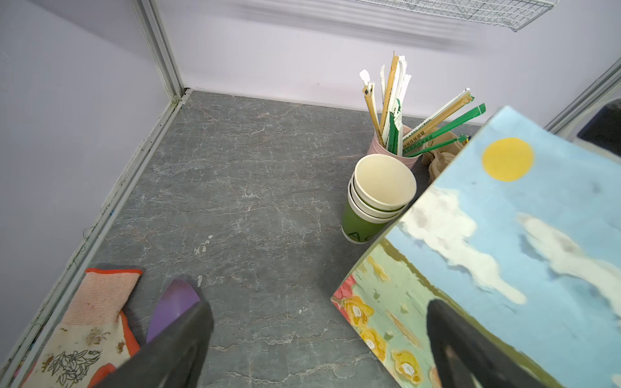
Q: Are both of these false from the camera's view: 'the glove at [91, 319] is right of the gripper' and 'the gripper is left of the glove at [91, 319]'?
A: yes
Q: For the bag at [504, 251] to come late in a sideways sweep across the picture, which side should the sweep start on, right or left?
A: left
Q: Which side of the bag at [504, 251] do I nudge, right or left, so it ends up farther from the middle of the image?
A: left
